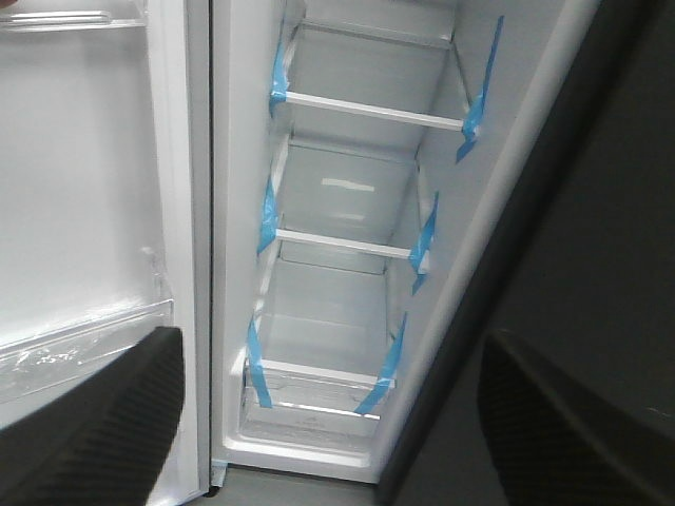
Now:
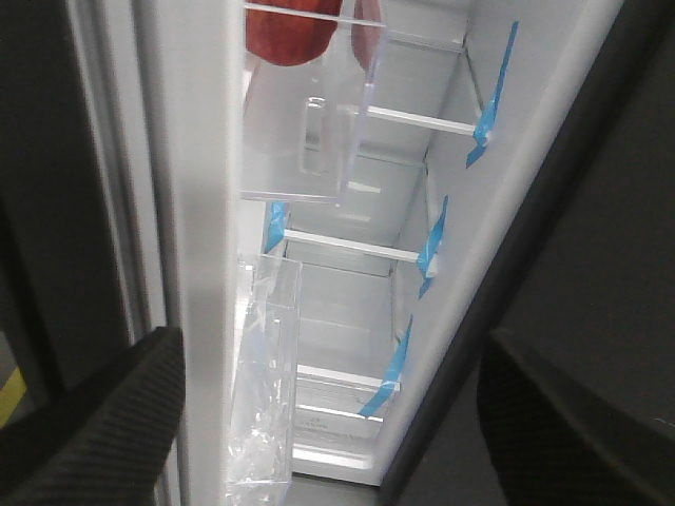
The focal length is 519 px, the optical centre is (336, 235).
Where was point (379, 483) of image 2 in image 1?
[376, 481]
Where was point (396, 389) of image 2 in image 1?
[391, 386]
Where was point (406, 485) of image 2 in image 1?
[403, 482]
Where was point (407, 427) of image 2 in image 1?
[403, 424]
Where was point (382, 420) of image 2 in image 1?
[378, 417]
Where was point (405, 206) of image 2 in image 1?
[398, 203]
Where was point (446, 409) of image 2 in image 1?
[441, 405]
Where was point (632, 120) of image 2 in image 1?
[615, 112]
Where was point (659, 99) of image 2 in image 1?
[642, 90]
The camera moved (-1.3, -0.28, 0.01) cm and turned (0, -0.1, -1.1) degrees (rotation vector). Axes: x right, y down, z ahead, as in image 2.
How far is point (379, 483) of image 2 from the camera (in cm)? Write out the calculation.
Same point in image 1: (376, 481)
Lens distortion: small
Corrected for the turn = (376, 481) rotated by (0, 0.1, 1.1) degrees = (372, 482)
Disparity in x = 372 - 379 = -7 px, too small to triangulate
Depth by eye ≈ 115.6 cm
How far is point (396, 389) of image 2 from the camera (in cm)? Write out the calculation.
Same point in image 1: (391, 386)
Lens distortion: small
Corrected for the turn = (391, 386) rotated by (0, 0.1, 1.1) degrees = (389, 387)
Disparity in x = 389 - 396 = -7 px, too small to triangulate
Depth by eye ≈ 99.4 cm
